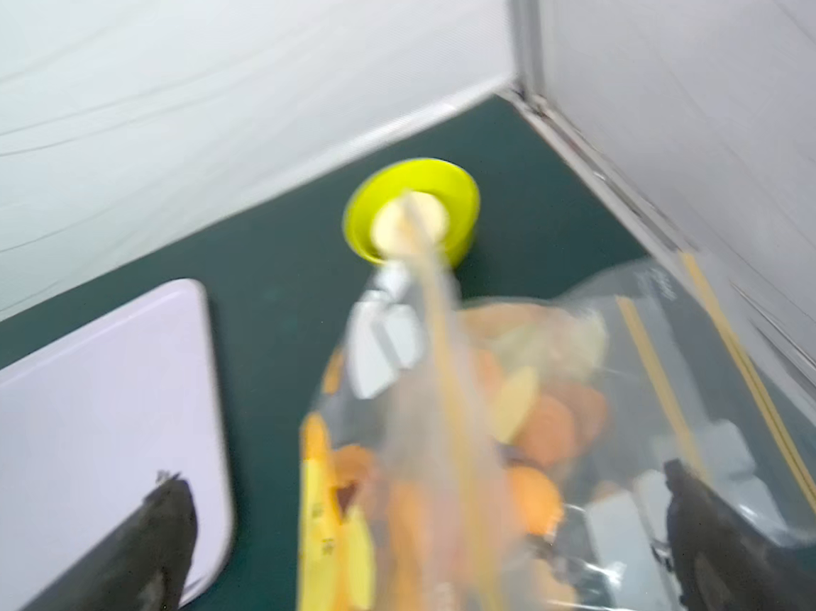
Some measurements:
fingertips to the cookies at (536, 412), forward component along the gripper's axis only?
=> 168mm.
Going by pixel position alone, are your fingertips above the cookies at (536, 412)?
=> No.
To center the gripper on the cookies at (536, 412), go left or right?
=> Right.
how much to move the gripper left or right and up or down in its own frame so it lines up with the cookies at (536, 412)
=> Right by 69mm, down by 145mm.
